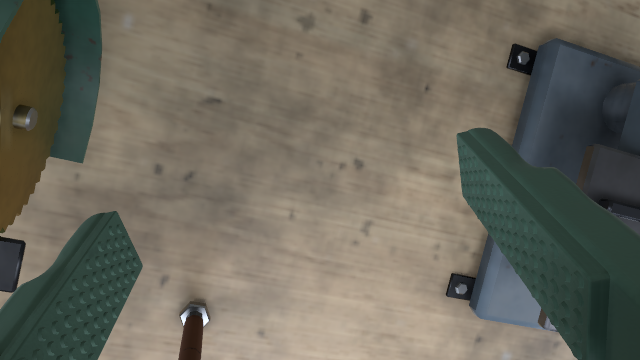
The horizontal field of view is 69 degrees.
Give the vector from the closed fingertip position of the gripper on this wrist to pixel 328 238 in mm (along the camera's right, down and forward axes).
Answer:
(17, 52, 326)

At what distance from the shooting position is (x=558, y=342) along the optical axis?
0.545 metres

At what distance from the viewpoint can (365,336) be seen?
0.493m

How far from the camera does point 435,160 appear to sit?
19.17 inches

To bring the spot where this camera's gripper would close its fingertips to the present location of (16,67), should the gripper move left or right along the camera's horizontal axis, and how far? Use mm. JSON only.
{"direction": "left", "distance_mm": 154}

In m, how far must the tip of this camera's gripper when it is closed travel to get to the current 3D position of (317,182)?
0.317

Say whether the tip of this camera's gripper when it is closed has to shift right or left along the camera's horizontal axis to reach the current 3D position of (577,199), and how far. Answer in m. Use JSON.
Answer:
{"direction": "right", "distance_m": 0.061}

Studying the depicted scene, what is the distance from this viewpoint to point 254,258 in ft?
1.504

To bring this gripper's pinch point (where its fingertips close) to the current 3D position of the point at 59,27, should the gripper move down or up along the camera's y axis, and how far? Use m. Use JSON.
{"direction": "up", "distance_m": 0.104}

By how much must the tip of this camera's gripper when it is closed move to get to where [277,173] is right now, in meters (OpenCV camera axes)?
(-0.032, -0.014, 0.308)

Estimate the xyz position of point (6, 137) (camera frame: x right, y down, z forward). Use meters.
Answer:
(-0.173, -0.023, 0.259)

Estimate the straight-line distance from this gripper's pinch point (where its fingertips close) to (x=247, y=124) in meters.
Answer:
0.308

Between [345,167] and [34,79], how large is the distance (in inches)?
10.86

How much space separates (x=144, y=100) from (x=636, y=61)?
526 millimetres

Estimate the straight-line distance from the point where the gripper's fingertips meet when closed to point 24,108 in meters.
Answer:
0.203

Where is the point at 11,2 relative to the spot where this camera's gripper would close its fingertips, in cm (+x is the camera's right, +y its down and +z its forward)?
(-12.1, -8.2, 5.1)

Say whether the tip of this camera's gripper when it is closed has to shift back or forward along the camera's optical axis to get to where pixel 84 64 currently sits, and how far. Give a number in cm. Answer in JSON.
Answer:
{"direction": "forward", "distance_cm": 19.4}

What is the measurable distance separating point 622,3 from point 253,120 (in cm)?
42.3

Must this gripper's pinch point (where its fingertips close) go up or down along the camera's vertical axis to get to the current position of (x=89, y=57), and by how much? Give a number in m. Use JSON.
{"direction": "up", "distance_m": 0.096}

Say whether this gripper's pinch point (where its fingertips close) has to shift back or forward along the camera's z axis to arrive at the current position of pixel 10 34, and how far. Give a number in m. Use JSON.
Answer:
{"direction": "forward", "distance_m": 0.091}
